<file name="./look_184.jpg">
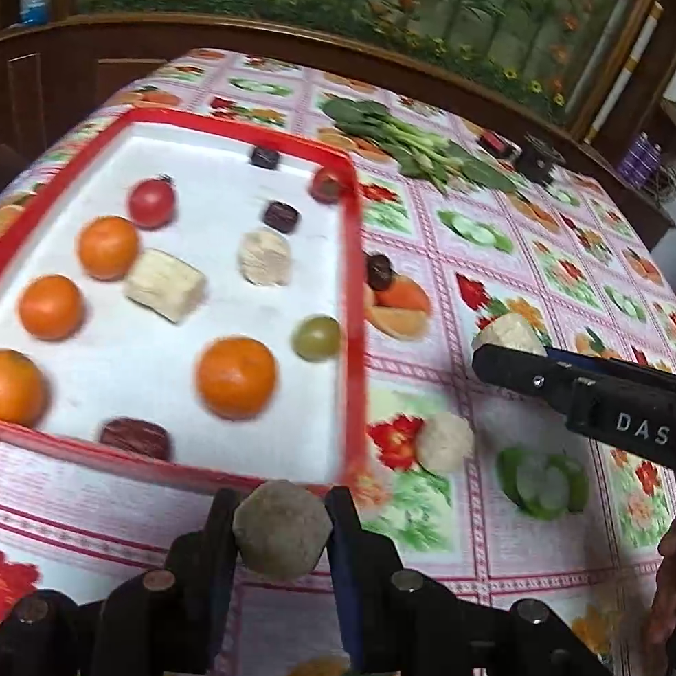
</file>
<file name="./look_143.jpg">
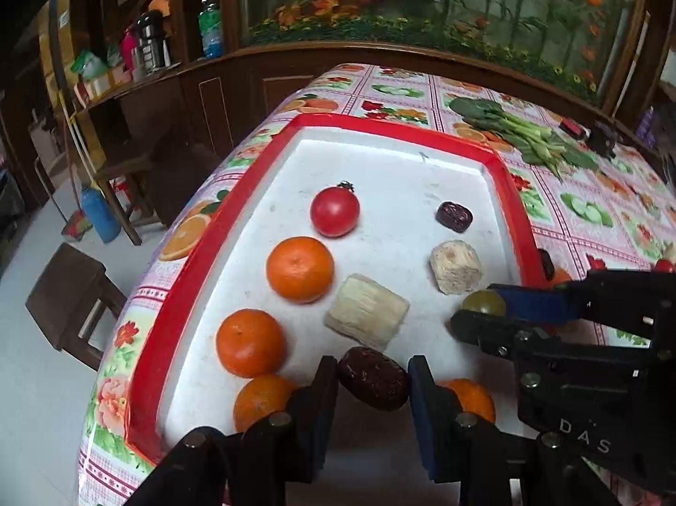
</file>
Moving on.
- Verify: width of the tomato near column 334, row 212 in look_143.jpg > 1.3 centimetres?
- yes
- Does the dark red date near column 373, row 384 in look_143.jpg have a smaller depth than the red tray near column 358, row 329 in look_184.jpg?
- yes
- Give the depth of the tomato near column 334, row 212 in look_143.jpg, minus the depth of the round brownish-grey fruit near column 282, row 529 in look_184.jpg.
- 7.2 centimetres
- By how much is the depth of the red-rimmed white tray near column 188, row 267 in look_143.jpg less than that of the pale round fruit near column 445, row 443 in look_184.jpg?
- 5.8 centimetres
